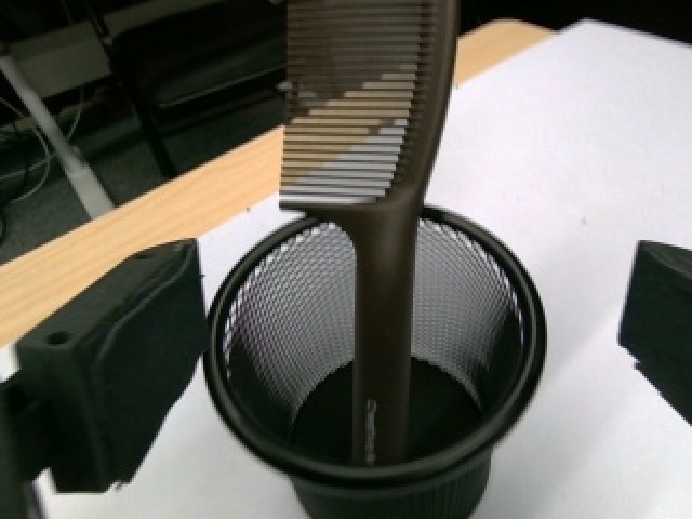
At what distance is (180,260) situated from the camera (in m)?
0.09

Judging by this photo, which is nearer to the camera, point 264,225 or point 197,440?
point 197,440

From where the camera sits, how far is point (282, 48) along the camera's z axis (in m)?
1.00

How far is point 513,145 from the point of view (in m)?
0.33

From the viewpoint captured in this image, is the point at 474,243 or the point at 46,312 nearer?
the point at 474,243

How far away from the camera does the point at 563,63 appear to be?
1.309 ft

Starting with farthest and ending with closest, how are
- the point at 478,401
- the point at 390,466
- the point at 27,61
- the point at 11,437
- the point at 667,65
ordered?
the point at 27,61
the point at 667,65
the point at 478,401
the point at 390,466
the point at 11,437

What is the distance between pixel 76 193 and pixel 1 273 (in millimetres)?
1284

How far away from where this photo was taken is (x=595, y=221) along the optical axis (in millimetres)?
269

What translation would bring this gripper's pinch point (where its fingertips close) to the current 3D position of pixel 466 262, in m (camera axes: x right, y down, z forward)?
(0.020, -0.001, 0.038)

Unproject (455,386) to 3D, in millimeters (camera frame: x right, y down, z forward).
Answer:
(49, 56, 205)

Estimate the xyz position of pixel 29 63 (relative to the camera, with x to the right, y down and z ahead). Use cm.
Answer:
(-81.4, -50.5, 126.7)

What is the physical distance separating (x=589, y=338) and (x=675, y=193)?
133mm

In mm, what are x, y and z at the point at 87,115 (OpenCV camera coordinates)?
(-911, -510, 1725)

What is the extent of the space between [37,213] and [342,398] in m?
1.51

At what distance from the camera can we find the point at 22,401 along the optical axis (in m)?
0.06

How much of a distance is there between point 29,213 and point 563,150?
1.53 m

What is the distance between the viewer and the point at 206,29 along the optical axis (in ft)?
3.63

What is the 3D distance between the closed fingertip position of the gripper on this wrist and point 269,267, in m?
0.06

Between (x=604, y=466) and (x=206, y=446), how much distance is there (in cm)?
16.6

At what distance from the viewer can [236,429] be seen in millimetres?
108

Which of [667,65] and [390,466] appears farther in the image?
[667,65]

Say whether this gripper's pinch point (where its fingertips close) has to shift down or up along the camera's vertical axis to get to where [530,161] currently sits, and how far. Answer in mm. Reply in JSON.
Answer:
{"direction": "up", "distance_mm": 70}

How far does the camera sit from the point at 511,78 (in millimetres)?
390

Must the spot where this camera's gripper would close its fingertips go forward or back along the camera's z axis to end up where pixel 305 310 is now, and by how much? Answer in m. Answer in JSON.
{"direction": "forward", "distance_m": 0.064}

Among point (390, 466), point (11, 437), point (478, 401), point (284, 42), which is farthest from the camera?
point (284, 42)

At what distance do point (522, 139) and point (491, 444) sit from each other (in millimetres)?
281
